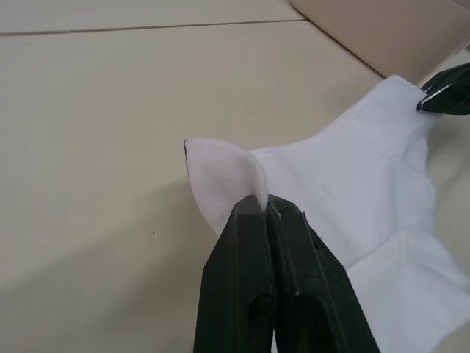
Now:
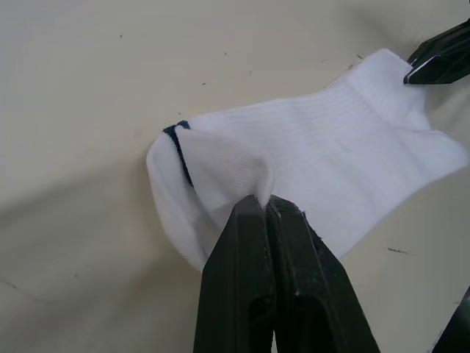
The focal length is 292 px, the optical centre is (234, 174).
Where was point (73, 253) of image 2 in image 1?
out of view
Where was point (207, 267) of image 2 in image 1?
on the gripper
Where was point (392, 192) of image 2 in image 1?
[435, 330]
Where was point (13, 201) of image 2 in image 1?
out of view
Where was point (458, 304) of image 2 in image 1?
out of view
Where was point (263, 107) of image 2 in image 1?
hidden
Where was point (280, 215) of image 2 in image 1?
on the gripper
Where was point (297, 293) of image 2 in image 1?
on the gripper
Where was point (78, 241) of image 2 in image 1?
out of view
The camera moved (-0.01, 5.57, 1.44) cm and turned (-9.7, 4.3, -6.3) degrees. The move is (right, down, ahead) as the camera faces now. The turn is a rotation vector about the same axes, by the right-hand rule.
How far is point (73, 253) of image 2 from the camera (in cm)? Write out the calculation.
Same point in image 1: out of view, so can't triangulate
Depth by eye ≈ 10.0 cm
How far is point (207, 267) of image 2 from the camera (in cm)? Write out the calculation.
Same point in image 1: it moves with the camera, so can't triangulate
Depth by eye ≈ 6.5 cm
